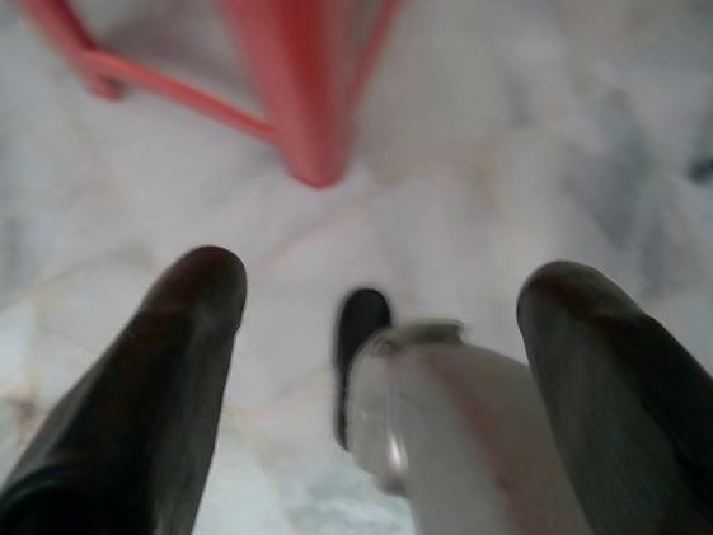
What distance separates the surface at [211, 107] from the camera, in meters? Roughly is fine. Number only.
0.52
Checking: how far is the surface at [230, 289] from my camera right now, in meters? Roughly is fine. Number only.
0.10
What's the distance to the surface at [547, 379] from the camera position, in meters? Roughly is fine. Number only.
0.09
